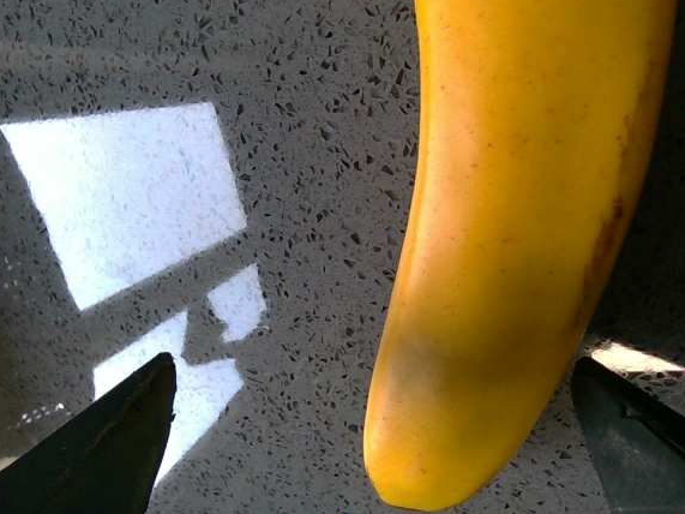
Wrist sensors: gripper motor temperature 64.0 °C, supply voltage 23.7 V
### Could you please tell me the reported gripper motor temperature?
It is 64.0 °C.

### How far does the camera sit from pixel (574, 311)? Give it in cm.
8.1

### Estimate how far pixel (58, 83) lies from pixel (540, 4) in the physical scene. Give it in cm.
14.0

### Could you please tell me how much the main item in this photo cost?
I'm sorry, but I can't tell its price from the photo.

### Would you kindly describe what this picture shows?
A yellow banana with some brown marks lies on a dark grey speckled surface with bright patches of light, and dark gripper fingers show at the lower edges.

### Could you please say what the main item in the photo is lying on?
A dark grey, speckled surface.

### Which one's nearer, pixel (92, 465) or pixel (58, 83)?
pixel (92, 465)

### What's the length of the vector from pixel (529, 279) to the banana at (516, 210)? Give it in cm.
1.2

